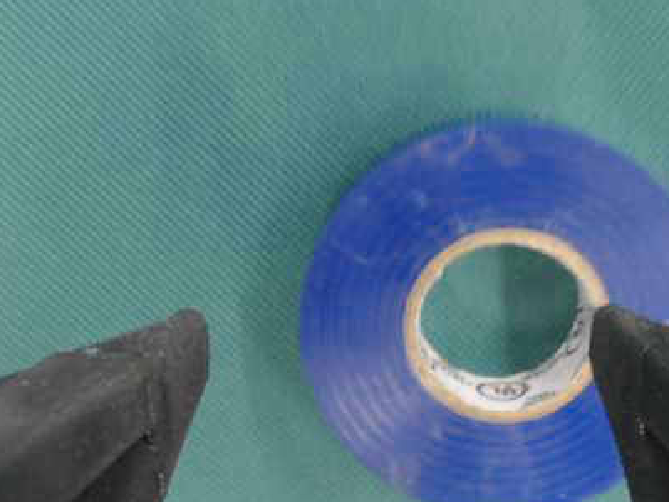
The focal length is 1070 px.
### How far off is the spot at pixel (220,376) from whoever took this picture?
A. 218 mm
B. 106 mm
A

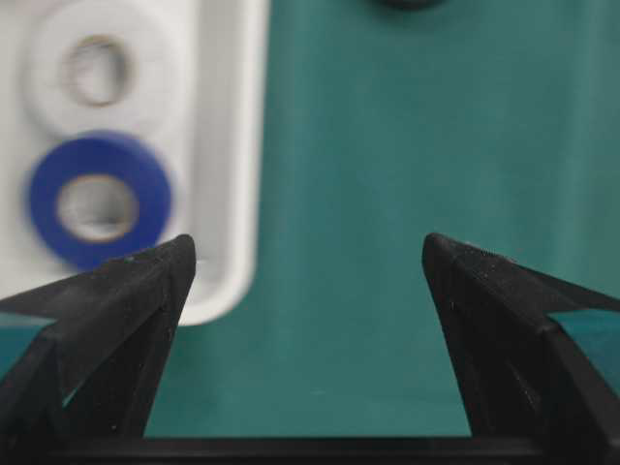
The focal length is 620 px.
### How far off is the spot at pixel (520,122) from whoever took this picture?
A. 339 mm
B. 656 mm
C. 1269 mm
A

